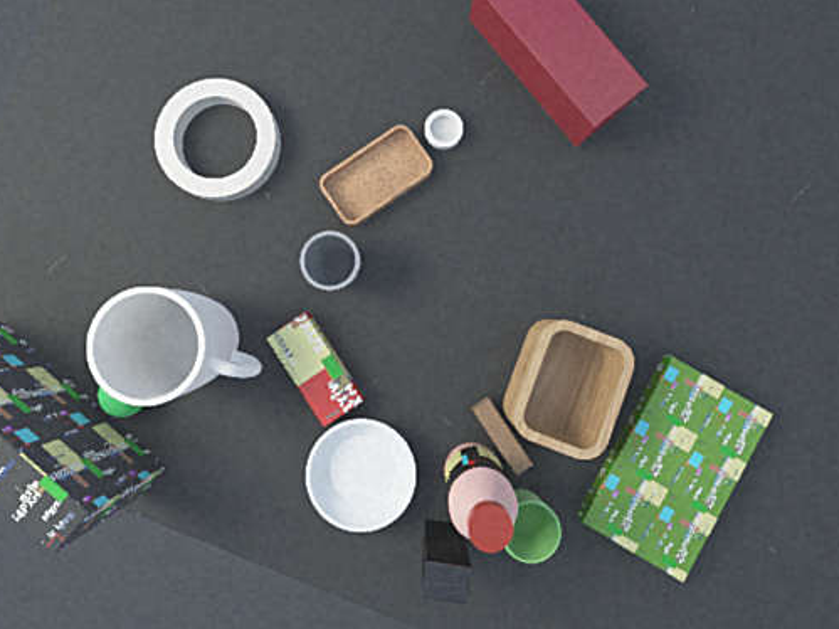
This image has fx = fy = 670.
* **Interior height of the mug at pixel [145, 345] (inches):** 4 inches
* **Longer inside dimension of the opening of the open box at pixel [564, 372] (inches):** 3 inches
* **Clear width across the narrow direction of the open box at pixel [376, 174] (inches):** 2 inches
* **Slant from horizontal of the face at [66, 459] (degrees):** 90°
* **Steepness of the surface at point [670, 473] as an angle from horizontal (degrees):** 0°
